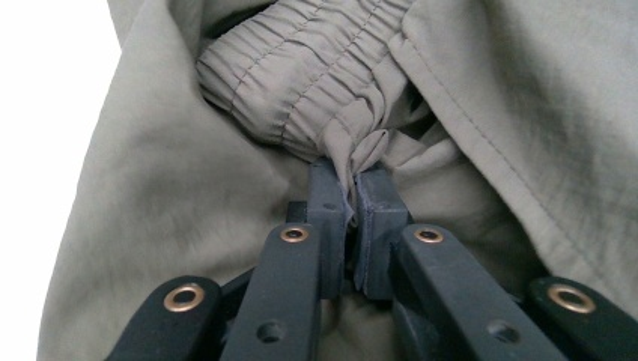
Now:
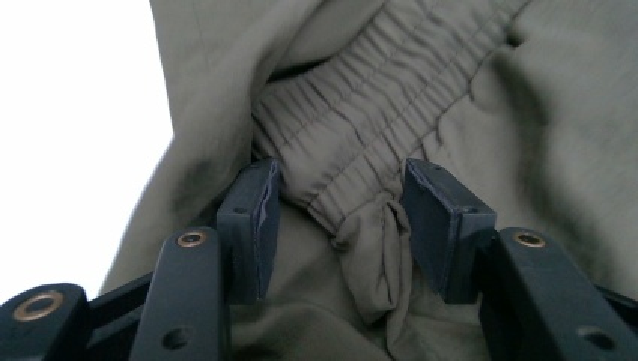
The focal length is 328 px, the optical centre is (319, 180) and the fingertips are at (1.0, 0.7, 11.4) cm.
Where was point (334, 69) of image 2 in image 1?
[284, 6]
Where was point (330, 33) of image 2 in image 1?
out of view
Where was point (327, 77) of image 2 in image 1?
[276, 14]
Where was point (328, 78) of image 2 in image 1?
[278, 14]
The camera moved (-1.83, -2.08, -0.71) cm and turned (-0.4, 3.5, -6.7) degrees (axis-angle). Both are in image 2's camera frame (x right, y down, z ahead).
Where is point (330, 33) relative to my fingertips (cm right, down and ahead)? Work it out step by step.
In image 1: out of view, so can't triangulate
Depth by eye ≈ 11.9 cm
Right of the camera = (x − centre x) × depth ÷ focal length = (330 − 319) × 11.9 ÷ 328 = 0.4 cm
Down from the camera = (y − centre y) × depth ÷ focal length = (33 − 180) × 11.9 ÷ 328 = -5.3 cm
Offset = (right, down, depth) − fingertips = (0.4, -5.3, 11.9) − (1.0, 0.7, 11.4) = (-0.6, -6.0, 0.5) cm
Would closing now pinch that exact spot? no
